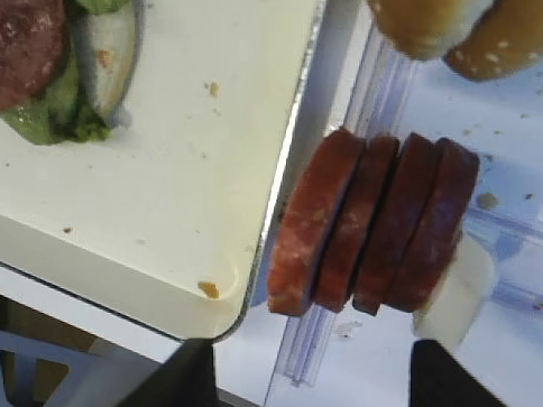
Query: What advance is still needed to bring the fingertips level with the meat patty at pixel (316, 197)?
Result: Around 5.0cm to go.
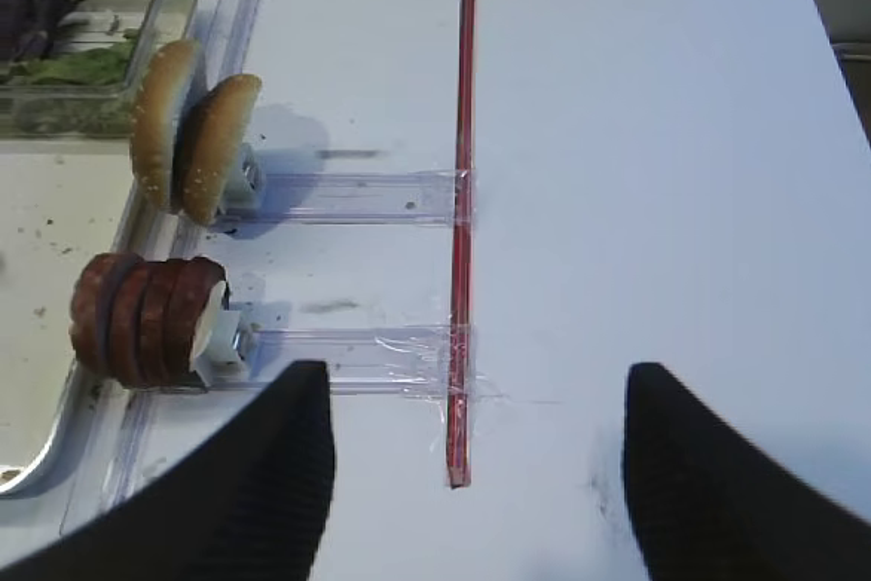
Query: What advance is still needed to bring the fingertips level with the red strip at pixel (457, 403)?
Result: Around 22.1cm to go.
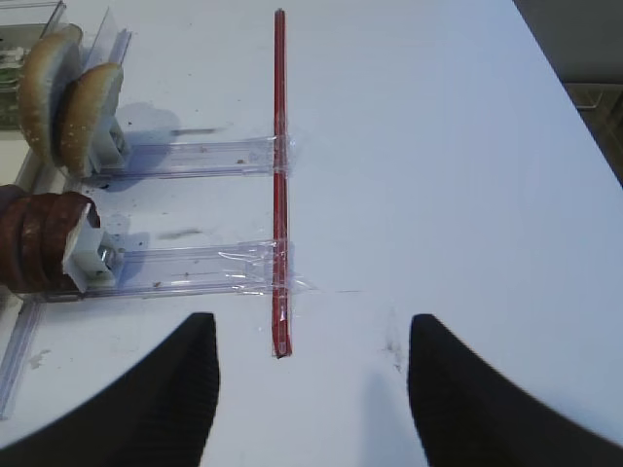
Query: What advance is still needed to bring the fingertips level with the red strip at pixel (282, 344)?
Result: Around 15.1cm to go.
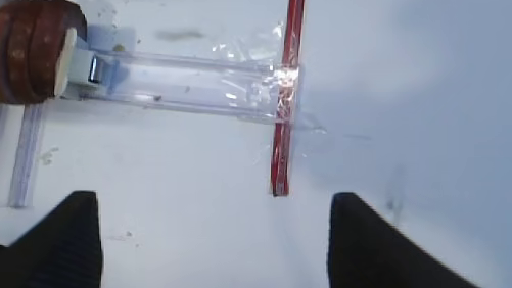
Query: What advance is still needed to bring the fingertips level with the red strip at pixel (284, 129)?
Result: Around 18.8cm to go.
